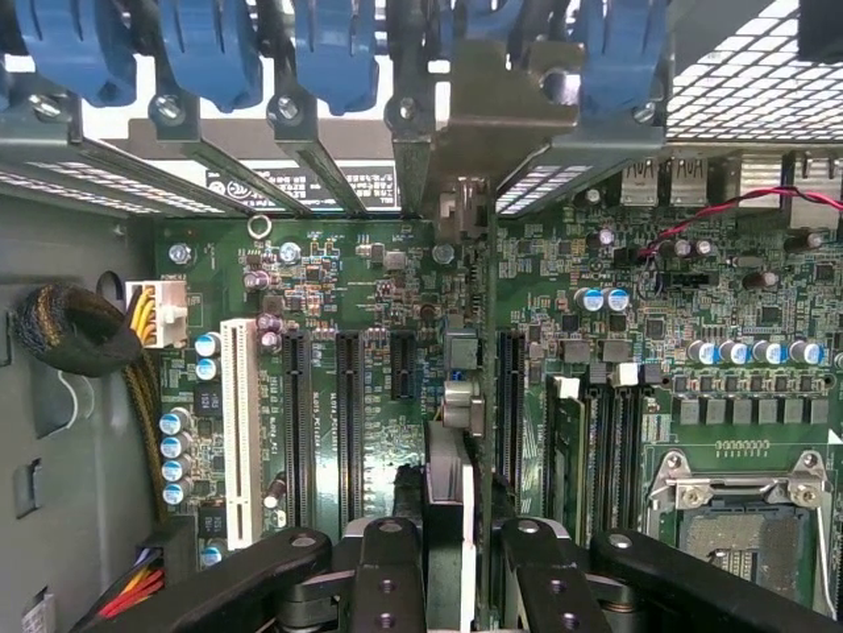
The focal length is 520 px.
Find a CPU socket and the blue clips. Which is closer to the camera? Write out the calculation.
CPU socket: pixel (739, 528), depth ~ 20.7 cm
Blue clips: pixel (328, 53), depth ~ 7.5 cm
Compare the depths: 7.5 < 20.7
Answer: blue clips
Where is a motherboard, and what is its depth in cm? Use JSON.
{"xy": [369, 302], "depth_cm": 19.9}
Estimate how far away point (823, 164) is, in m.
0.169
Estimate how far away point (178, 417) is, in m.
0.195
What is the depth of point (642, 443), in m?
0.205
